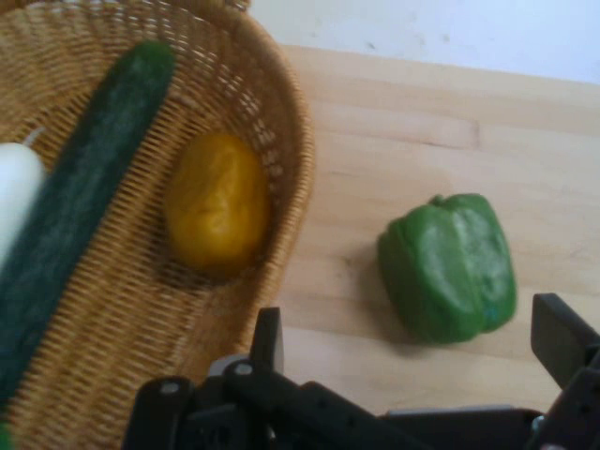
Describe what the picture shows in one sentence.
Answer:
A green pepper sits on a wooden surface beside a wicker basket holding a cucumber, a yellow-orange item and a white item, with a black gripper at the bottom edge.
Tell me the distance between the camera and the spot located at (423, 122). A rough figure will do.
Answer:
0.42 m
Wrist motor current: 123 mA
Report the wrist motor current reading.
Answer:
123 mA
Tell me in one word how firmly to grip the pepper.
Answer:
Gently
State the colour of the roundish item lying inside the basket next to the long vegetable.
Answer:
It is a yellowish-orange colour.
